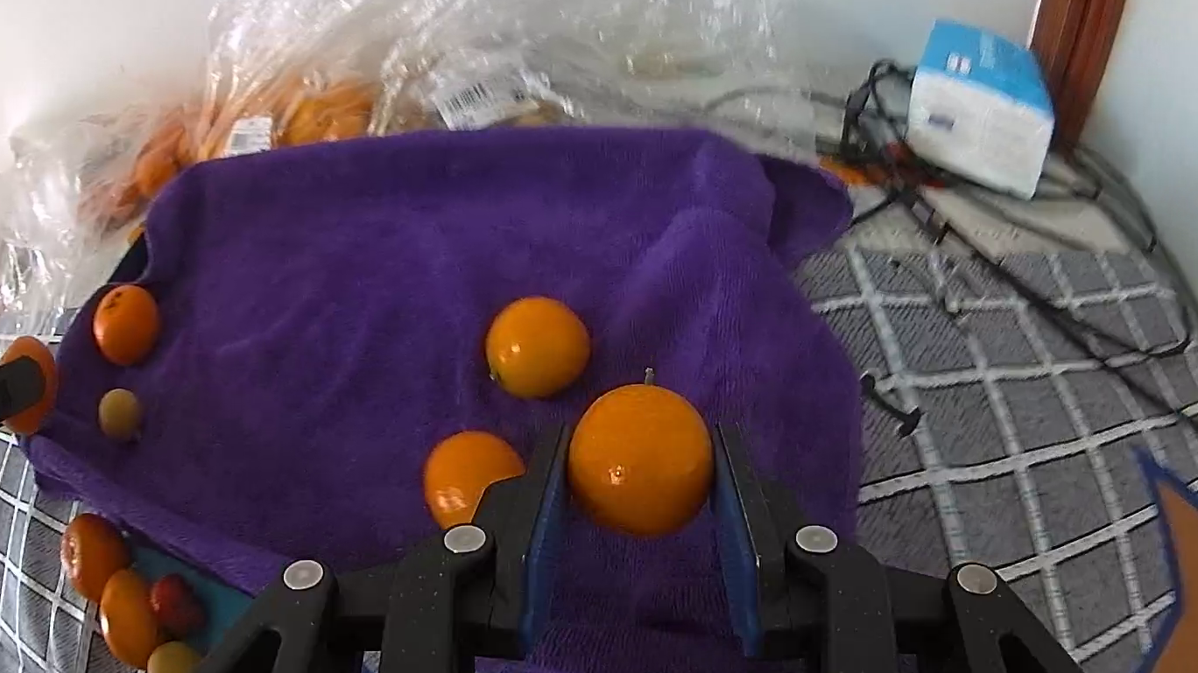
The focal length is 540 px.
Tell me the width of the smooth orange at pixel x=641, y=448 in the real world. Give it in centimeters.
=> About 2.8 centimeters.
Which is the more distant of the blue-white box at pixel x=982, y=108 and the smooth orange at pixel x=641, y=448?
=> The more distant is the blue-white box.
Not the pixel distance, the real one: how far is the smooth orange at pixel x=641, y=448 from the towel at pixel x=330, y=286, in centimeters?
=> Straight line: 18.8 centimeters.
